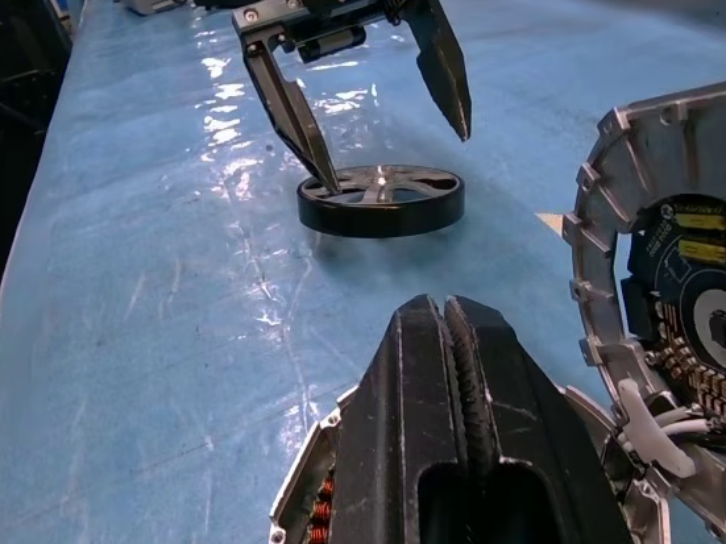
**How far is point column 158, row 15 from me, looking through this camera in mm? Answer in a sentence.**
The photo places point column 158, row 15 at a depth of 782 mm.

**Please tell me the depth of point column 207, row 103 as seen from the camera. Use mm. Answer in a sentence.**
Point column 207, row 103 lies at roughly 466 mm from the camera.

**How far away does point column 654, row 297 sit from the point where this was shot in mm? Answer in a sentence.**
The photo places point column 654, row 297 at a depth of 116 mm.

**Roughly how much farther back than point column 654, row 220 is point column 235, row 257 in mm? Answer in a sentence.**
Relative to point column 654, row 220, point column 235, row 257 is further back by 178 mm.

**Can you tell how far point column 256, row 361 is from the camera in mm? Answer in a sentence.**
The estimated depth of point column 256, row 361 from the camera is 227 mm.

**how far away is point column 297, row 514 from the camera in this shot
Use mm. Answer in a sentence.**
From where the picture was taken, point column 297, row 514 is about 143 mm away.

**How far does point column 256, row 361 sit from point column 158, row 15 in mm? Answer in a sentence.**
distance from point column 158, row 15 to point column 256, row 361 is roughly 748 mm

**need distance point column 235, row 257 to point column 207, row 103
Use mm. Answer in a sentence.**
The distance from point column 235, row 257 to point column 207, row 103 is 239 mm.

